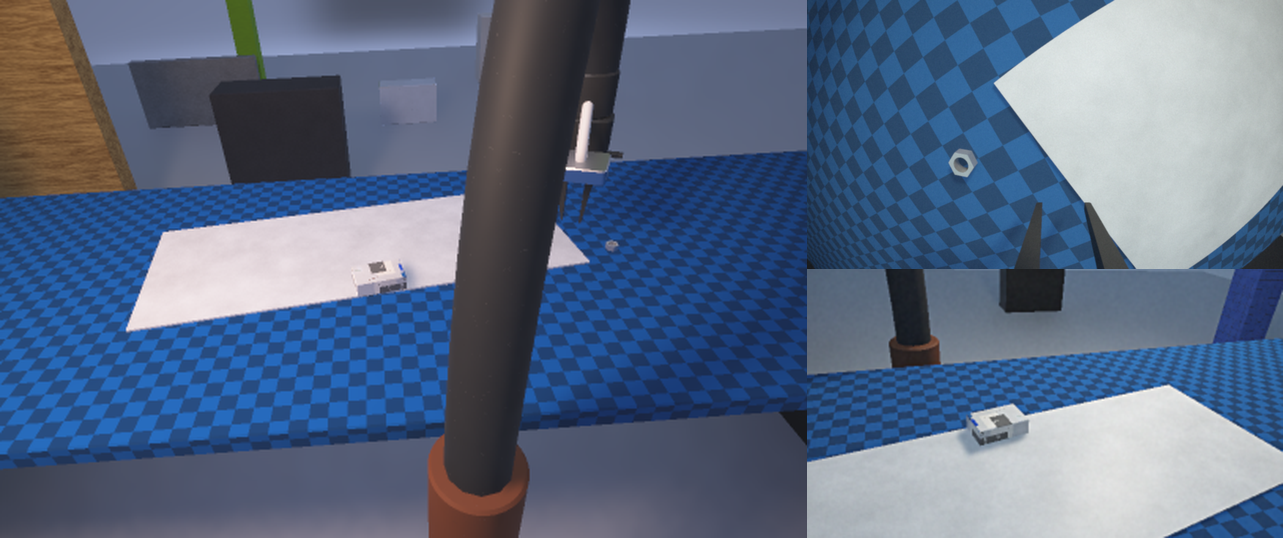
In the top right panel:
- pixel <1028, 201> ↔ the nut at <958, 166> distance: 5.4 cm
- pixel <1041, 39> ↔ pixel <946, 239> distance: 17.6 cm
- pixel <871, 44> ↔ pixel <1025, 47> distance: 12.5 cm
